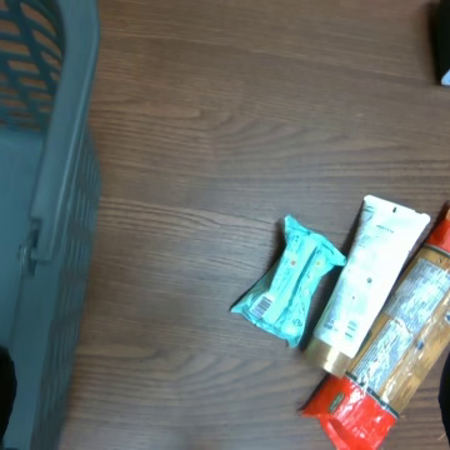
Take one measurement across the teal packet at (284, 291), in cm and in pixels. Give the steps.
Actual size ≈ 12.1 cm
Edges: (263, 328), (319, 233)
Size in the image = √((319 - 263)² + (328 - 233)²) = 110 px
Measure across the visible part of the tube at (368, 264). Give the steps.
Actual size ≈ 20.6 cm
Edges: (318, 365), (398, 206)
Size in the image = √((398 - 318)² + (365 - 206)²) = 178 px
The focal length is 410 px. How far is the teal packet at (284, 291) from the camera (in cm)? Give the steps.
Depth = focal length × actual size / size in the image = 410 × 12.1 / 110 = 45.1 cm
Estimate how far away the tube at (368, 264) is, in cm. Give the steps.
Depth = focal length × actual size / size in the image = 410 × 20.6 / 178 = 47.4 cm
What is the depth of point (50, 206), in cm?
18.7
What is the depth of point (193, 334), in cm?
45.6
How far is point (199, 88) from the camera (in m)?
0.49
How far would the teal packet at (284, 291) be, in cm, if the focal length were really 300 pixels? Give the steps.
Depth = focal length × actual size / size in the image = 300 × 12.1 / 110 = 33.0 cm
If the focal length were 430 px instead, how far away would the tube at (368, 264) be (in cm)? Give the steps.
Depth = focal length × actual size / size in the image = 430 × 20.6 / 178 = 49.8 cm
